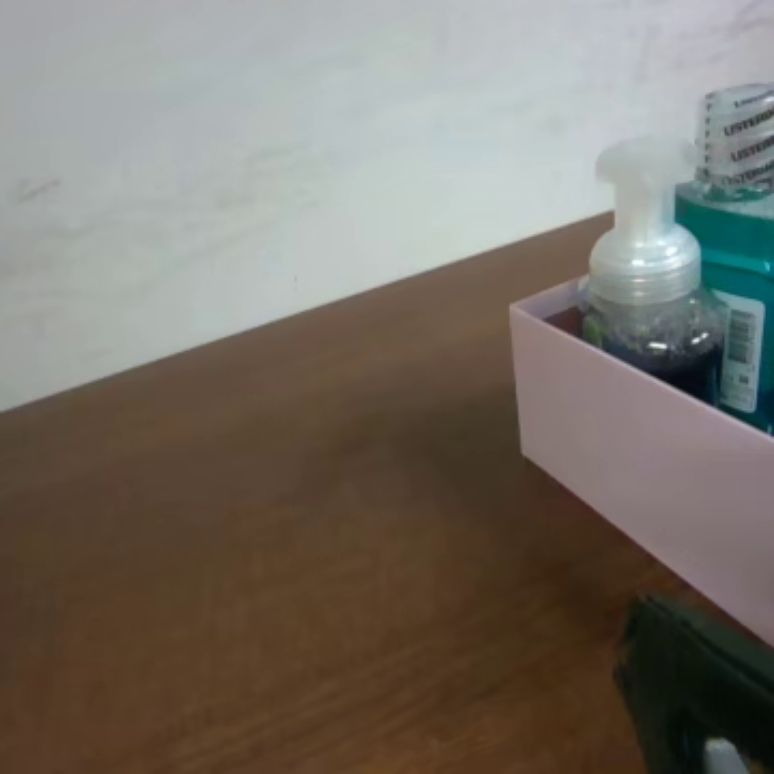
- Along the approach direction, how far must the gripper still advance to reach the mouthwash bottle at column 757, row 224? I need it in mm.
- 207 mm
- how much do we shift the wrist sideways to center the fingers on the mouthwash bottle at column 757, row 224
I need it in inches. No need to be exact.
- Right: 7 in
